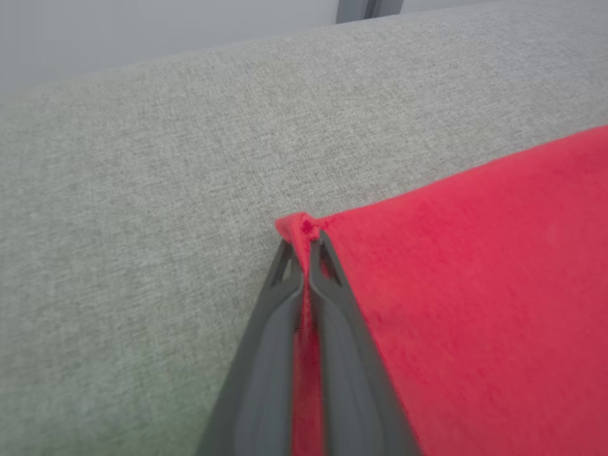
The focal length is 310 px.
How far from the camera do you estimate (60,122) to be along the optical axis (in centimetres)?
14.0

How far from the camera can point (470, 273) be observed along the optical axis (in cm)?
11.0

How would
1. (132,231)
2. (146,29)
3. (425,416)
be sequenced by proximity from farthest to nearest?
(146,29) → (132,231) → (425,416)

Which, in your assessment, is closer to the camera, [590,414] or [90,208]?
[590,414]

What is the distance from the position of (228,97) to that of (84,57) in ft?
1.228

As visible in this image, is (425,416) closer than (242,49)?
Yes

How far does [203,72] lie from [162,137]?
0.049m

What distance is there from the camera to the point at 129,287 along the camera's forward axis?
0.345 feet

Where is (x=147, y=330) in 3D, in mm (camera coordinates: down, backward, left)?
(32, -99, 49)

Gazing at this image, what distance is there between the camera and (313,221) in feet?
0.356

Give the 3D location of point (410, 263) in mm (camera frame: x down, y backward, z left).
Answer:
(13, -112, -39)

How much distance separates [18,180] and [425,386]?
0.555 feet

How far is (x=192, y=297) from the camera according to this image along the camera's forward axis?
4.09 inches

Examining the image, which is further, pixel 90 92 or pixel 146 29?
pixel 146 29

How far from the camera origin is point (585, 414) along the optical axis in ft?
0.295

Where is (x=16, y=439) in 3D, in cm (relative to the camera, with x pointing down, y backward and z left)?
(6.0, -8.5, 8.1)

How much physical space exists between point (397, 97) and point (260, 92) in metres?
0.069

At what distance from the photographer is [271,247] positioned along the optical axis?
112mm

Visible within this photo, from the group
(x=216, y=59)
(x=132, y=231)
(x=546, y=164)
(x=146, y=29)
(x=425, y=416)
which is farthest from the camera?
(x=146, y=29)

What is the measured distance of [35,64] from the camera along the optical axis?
37.6 cm

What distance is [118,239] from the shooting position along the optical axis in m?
0.112

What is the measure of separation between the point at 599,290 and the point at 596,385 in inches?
1.38
